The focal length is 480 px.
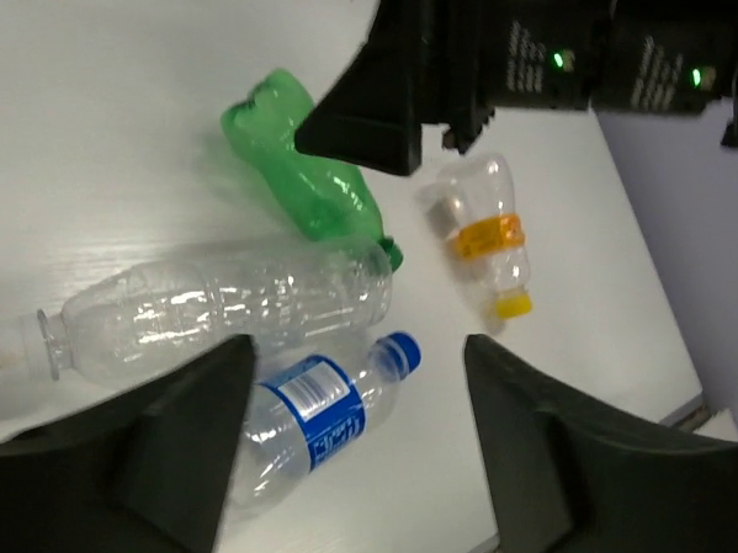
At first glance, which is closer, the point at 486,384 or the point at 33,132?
the point at 486,384

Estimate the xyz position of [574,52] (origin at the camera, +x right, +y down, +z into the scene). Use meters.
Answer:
(0.091, -0.099, 0.213)

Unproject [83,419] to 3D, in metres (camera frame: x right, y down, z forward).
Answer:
(-0.049, 0.025, 0.082)

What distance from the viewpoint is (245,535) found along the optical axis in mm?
264

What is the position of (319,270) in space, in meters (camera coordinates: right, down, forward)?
(-0.030, -0.004, 0.299)

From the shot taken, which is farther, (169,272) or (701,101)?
(169,272)

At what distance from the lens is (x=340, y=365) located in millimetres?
277

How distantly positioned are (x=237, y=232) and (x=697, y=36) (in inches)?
10.38

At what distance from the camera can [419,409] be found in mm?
363

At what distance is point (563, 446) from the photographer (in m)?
0.070

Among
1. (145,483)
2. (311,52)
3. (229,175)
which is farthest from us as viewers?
(311,52)

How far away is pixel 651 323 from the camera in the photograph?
638 millimetres

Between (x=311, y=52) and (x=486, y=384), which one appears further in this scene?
(x=311, y=52)

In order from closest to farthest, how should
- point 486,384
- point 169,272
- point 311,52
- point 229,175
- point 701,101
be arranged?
point 486,384, point 701,101, point 169,272, point 229,175, point 311,52

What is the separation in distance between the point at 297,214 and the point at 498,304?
213 millimetres

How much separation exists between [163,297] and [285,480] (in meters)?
0.109

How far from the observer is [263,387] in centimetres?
25.6

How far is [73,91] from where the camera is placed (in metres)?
0.288

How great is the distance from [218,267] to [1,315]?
0.104 meters

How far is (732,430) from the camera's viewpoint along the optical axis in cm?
65.4

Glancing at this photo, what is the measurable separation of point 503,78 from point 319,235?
160 millimetres

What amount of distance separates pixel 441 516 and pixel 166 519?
0.992 ft

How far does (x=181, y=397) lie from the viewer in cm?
9.4
